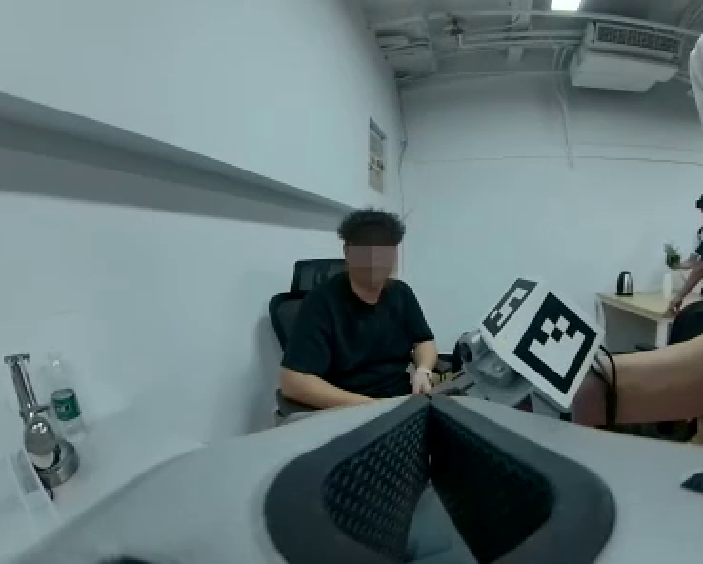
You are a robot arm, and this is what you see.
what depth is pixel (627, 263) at approximately 1.72m
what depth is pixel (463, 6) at approximately 1.44m
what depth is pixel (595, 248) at approximately 1.84m
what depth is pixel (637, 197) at approximately 1.60m
